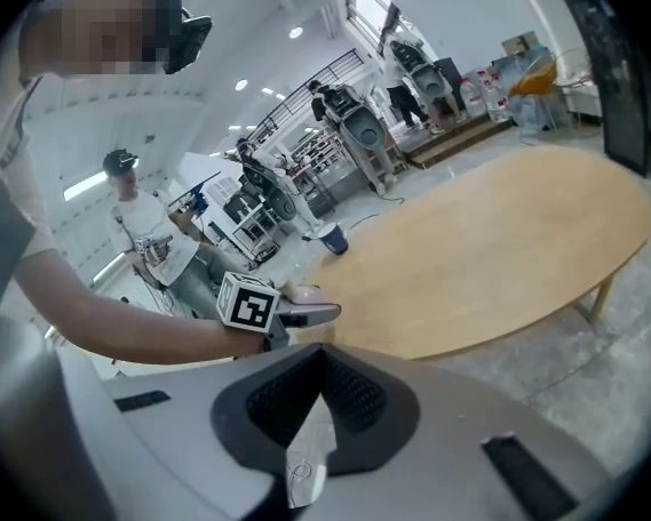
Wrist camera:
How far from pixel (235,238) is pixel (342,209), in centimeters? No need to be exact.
approximately 236 cm
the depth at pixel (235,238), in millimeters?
approximately 3370 mm
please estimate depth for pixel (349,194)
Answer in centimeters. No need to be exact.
approximately 273 cm
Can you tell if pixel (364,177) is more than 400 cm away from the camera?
nope
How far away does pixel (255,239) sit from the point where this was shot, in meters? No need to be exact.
approximately 3.71 m
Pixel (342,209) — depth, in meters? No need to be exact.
approximately 2.44 m
